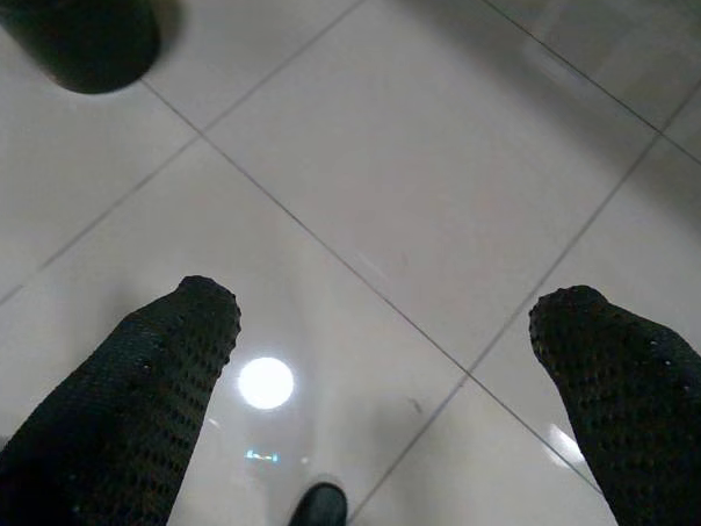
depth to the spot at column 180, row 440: 7.6 cm
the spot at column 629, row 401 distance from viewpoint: 7.4 cm
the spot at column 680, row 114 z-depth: 82.4 cm
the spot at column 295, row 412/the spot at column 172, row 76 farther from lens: the spot at column 172, row 76
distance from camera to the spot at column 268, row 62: 78.3 cm
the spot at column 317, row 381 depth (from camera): 63.3 cm
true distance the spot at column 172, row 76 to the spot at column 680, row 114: 87.2 cm
